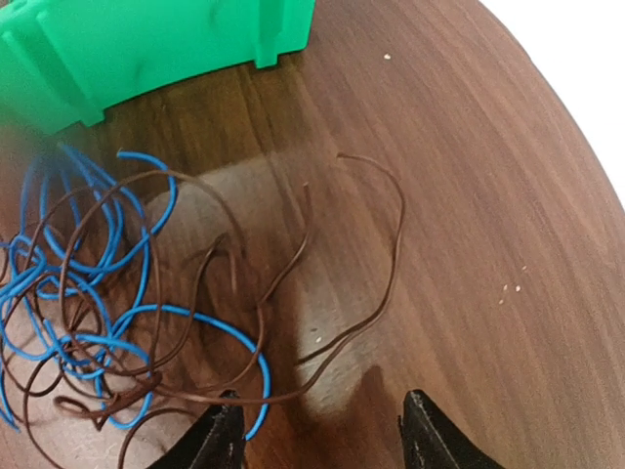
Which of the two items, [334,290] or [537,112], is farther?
[537,112]

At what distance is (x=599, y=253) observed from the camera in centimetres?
15.7

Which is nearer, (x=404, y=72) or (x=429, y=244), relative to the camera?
(x=429, y=244)

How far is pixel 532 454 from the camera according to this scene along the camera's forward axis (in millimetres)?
117

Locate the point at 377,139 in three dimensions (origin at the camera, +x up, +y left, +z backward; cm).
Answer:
(4.4, -2.8, -15.1)

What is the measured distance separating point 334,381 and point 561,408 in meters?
0.130

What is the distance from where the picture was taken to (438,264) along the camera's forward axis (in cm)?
13.8

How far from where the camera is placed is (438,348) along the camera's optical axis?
0.128m

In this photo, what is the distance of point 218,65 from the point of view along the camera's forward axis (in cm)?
14.5

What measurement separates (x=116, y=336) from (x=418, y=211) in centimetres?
13.7

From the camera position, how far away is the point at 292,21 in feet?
0.432

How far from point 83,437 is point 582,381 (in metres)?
0.250

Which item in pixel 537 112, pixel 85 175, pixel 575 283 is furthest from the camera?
pixel 537 112

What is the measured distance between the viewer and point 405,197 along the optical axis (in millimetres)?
145

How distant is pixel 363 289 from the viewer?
13.0 cm

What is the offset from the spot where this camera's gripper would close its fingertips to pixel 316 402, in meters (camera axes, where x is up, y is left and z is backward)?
(-0.010, 0.002, -0.023)

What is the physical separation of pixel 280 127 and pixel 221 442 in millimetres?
126

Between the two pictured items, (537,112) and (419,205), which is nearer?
(419,205)

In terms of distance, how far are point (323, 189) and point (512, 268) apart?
0.100 metres

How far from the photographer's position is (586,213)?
0.536ft

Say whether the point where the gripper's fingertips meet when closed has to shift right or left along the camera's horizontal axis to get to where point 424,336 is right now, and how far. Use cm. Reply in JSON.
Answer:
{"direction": "right", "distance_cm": 4.3}

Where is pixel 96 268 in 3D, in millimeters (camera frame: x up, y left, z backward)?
(-14, 84, -106)

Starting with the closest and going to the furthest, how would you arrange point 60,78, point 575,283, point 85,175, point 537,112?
point 60,78
point 85,175
point 575,283
point 537,112

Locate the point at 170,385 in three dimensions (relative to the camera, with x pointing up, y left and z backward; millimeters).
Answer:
(-58, 56, -109)

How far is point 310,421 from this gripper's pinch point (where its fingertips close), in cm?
2.8

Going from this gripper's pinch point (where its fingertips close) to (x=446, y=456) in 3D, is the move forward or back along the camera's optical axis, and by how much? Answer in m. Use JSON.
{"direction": "back", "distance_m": 0.035}

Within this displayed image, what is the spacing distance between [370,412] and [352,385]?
1.4cm
